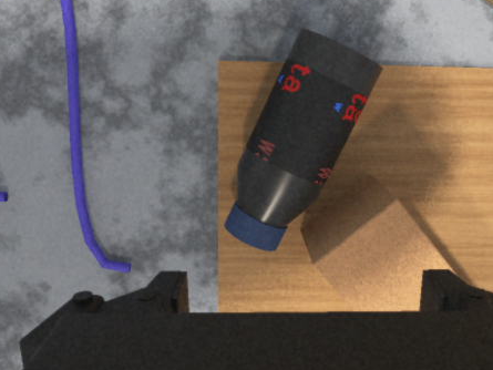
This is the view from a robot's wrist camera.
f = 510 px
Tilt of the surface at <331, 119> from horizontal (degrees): 17 degrees
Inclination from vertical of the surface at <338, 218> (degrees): 0 degrees
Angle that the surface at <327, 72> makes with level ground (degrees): 13 degrees
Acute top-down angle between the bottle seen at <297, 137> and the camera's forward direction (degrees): 30 degrees
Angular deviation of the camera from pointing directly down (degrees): 14 degrees
